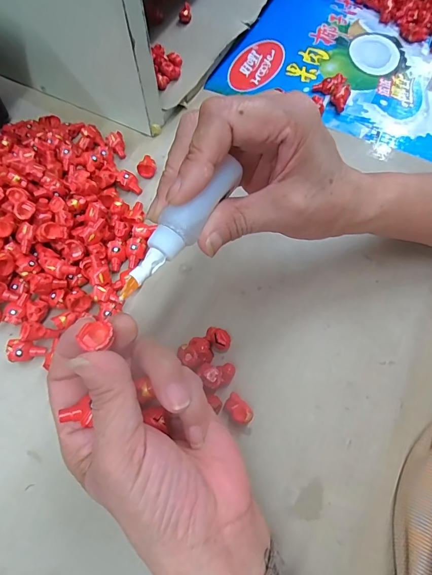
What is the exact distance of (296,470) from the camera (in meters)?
0.238

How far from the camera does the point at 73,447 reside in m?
0.181

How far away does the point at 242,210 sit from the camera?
19.0 cm

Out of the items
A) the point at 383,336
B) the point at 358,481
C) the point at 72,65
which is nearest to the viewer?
the point at 358,481

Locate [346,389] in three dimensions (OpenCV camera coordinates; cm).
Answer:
(9.4, 7.4, 26.0)

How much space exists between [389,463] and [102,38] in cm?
40.1

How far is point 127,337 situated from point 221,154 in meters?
0.102

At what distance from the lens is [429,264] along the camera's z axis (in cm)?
30.4

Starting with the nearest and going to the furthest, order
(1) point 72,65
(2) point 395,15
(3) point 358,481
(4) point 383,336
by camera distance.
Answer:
1. (3) point 358,481
2. (4) point 383,336
3. (1) point 72,65
4. (2) point 395,15

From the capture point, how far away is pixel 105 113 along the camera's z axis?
0.386m

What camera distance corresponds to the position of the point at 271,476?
0.236 meters

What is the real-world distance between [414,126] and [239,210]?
0.291 meters

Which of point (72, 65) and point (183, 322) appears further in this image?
point (72, 65)

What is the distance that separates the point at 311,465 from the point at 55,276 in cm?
23.2

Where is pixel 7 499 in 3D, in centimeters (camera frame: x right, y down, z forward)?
(-13.3, 13.5, 23.0)

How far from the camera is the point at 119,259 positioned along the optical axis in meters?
0.302

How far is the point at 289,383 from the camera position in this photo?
0.263 metres

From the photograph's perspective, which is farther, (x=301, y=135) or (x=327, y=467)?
(x=327, y=467)

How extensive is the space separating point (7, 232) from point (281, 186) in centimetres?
22.4

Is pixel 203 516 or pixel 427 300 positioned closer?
pixel 203 516

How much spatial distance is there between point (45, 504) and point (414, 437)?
9.76 inches

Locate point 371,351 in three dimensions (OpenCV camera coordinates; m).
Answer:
(0.116, 0.048, 0.271)

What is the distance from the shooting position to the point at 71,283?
0.956ft
